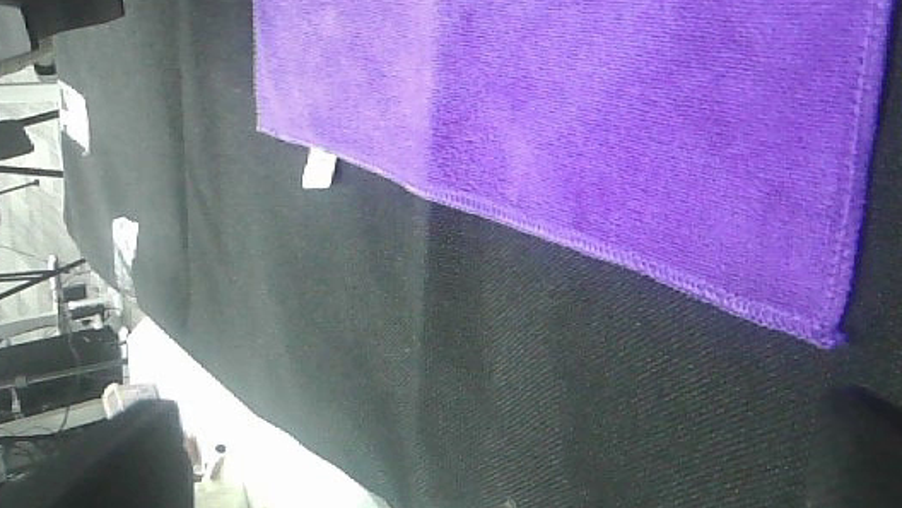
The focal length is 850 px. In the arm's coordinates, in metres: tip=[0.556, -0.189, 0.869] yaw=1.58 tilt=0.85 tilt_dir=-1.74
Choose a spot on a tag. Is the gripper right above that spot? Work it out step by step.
Tag: at (320, 165)
Spot straight below the gripper: (882, 287)
Gap right in the picture ≈ -0.271 m
Gap up in the picture ≈ -0.005 m, ignoring height (the point only appears above the landing spot because of the viewpoint)
Picture right, in the arm's axes = (cos(yaw), sin(yaw)) = (cos(1.58), sin(1.58)) = (-0.009, 1.000)
Picture up, in the arm's axes = (-sin(yaw), cos(yaw)) = (-1.000, -0.009)
Move = gap right × picture right + gap up × picture up = -0.271 × (-0.009, 1.000) + (-0.005) × (-1.000, -0.009) = (0.007, -0.271) m
Goal = tip + move = (0.556, -0.189) + (0.007, -0.271) = (0.563, -0.460) m
Distance to move = √(0.007² + (-0.271)²) = 0.271 m
Lined up (within 0.02 m)? 0.271 ≥ 0.02, so no
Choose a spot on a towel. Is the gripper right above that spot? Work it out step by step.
Towel: at (614, 53)
Spot straight below the gripper: (882, 287)
Gap right in the picture ≈ -0.085 m
Gap up in the picture ≈ 0.052 m
Picture right, in the arm's axes = (cos(yaw), sin(yaw)) = (cos(1.58), sin(1.58)) = (-0.009, 1.000)
Picture up, in the arm's axes = (-sin(yaw), cos(yaw)) = (-1.000, -0.009)
Move = gap right × picture right + gap up × picture up = -0.085 × (-0.009, 1.000) + 0.052 × (-1.000, -0.009) = (-0.051, -0.085) m
Goal = tip + move = (0.556, -0.189) + (-0.051, -0.085) = (0.505, -0.274) m
Distance to move = √((-0.051)² + (-0.085)²) = 0.099 m
Lined up (within 0.02 m)? 0.099 ≥ 0.02, so no
